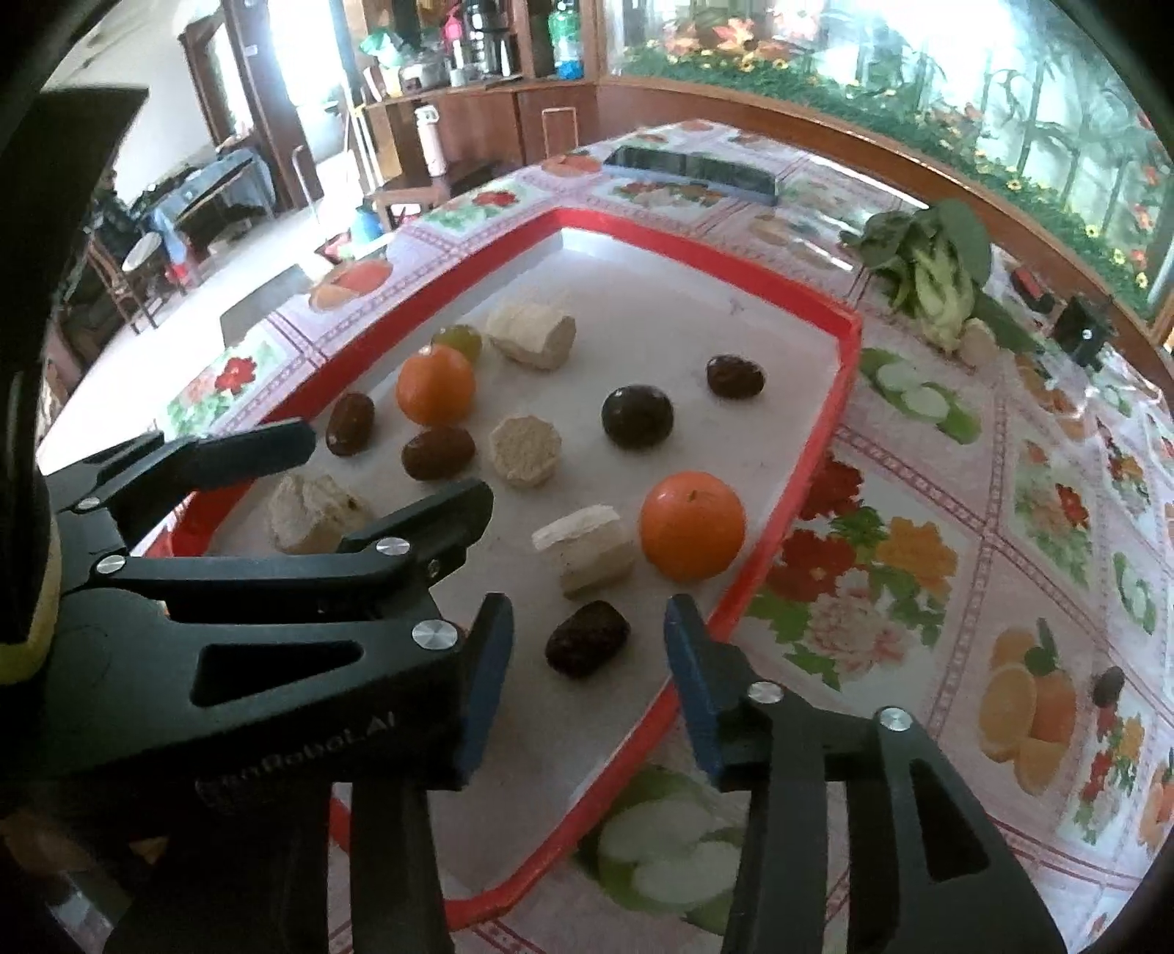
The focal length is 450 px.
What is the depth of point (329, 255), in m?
1.72
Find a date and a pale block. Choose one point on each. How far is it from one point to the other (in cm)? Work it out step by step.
Date: at (587, 638), depth: about 13.1 cm
Pale block: at (587, 550), depth: about 13.6 cm
Gap in the image plane: about 2.6 cm
Depth gap = 13.6 - 13.1 = 0.5 cm
Straight-line distance = sqrt(gap in the image plane^2 + depth gap^2) = sqrt(2.6^2 + 0.5^2) = 2.6 cm
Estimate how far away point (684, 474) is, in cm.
14.6
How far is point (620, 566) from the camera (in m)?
0.14
